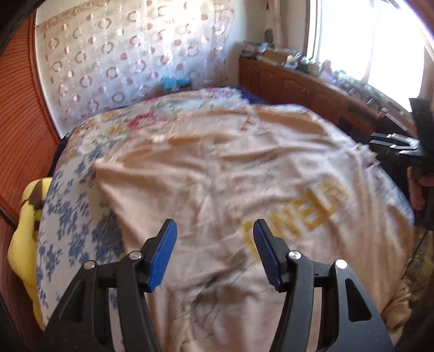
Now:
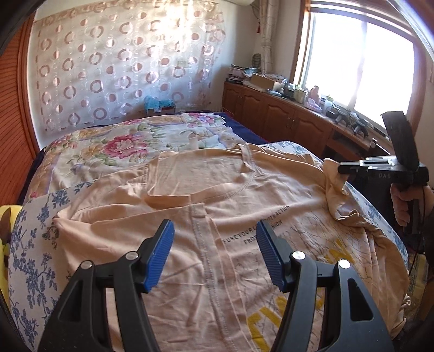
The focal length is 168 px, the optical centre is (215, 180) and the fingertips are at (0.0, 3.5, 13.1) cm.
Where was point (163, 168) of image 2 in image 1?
[182, 123]
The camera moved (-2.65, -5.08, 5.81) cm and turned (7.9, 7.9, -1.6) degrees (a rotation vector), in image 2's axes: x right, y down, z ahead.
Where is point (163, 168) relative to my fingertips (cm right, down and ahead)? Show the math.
Same point in image 1: (182, 123)
Lens distortion: too large to triangulate
Estimated depth ≈ 25.6 cm
Right of the camera ≈ -8.2 cm
Down from the camera ≈ -1.9 cm
Offset = (right, down, depth) − fingertips = (-8.2, -1.9, 25.6) − (0.0, 3.5, 13.1) = (-8.2, -5.4, 12.5) cm
Would the fingertips close on that exact spot? no
